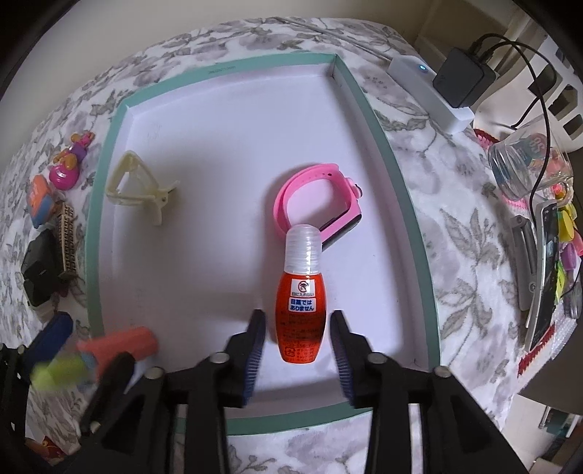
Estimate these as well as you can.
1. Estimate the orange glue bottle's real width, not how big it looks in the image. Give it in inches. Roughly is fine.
1
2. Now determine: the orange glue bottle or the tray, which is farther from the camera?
tray
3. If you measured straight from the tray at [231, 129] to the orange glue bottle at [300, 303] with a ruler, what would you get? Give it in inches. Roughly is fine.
6
